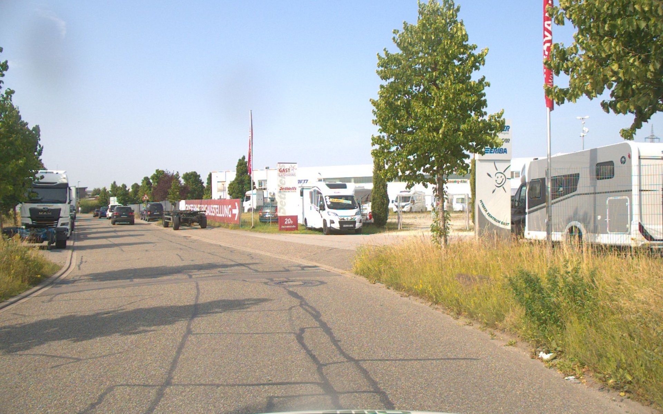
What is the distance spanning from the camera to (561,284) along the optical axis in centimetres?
598

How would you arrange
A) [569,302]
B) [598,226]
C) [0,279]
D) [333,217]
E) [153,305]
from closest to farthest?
1. [569,302]
2. [153,305]
3. [0,279]
4. [598,226]
5. [333,217]

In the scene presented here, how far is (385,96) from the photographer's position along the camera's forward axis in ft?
38.4

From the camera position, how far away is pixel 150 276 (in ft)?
44.7

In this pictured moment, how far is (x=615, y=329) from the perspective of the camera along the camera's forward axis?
5036 mm

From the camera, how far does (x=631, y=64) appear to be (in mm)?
4407

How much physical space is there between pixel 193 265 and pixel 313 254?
4475mm

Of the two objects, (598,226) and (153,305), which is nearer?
(153,305)

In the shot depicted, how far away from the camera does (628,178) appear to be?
526 inches

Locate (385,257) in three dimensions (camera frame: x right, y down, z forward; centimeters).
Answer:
(108, 114, 1243)

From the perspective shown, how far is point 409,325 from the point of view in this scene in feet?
24.1

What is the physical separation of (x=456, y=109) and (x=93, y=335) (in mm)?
7420

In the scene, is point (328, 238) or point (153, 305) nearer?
point (153, 305)

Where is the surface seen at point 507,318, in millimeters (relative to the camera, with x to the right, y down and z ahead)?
(2123, 1374, 6960)

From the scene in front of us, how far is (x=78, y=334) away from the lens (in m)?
7.21

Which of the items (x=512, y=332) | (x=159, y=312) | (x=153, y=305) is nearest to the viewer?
(x=512, y=332)

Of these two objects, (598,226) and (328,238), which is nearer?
(598,226)

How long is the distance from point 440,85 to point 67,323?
748cm

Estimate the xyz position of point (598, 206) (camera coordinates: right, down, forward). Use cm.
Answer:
(683, 8, 1458)

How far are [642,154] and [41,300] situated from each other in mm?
13442

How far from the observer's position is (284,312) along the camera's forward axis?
829 cm

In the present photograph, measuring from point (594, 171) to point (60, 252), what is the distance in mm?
20628

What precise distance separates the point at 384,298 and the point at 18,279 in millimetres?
7947
